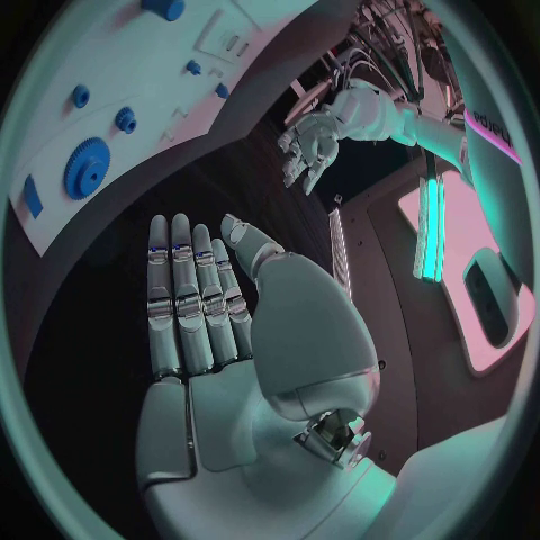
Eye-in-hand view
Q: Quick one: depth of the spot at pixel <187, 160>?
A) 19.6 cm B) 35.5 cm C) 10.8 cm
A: B)
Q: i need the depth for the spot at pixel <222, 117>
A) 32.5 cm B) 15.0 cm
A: A)
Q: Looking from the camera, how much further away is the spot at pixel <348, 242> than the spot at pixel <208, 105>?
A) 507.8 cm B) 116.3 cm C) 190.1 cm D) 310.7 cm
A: C)
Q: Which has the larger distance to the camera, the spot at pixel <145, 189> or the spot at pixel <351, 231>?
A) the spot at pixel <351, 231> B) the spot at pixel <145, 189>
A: A)
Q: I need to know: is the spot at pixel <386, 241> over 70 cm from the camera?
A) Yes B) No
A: A)
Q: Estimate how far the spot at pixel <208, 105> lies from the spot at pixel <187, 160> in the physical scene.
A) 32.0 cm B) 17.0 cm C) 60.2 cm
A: B)
